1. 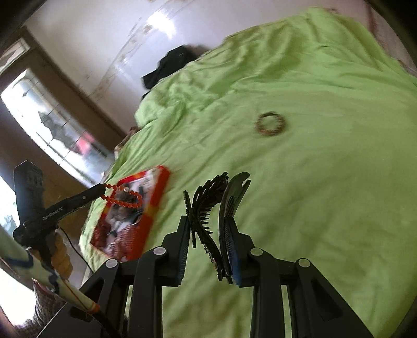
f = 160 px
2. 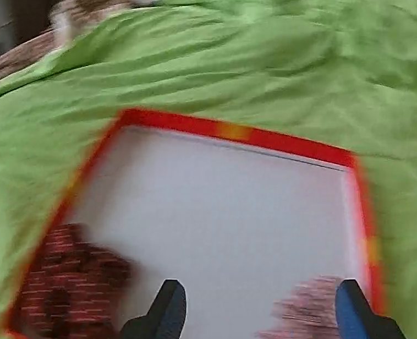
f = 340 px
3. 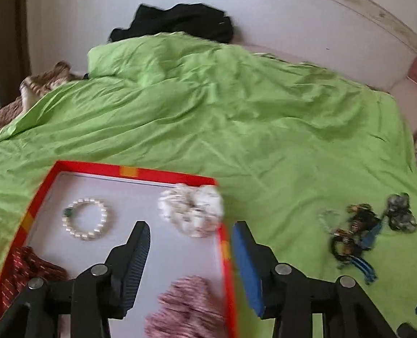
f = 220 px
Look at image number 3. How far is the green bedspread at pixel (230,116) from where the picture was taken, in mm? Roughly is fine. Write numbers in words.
Five hundred seventy-two millimetres

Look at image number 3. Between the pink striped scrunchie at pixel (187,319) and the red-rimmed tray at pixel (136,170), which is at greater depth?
The red-rimmed tray

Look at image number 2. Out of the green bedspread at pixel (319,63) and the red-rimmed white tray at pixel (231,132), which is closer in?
The red-rimmed white tray

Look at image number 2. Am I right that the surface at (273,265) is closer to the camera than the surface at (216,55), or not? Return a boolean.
True

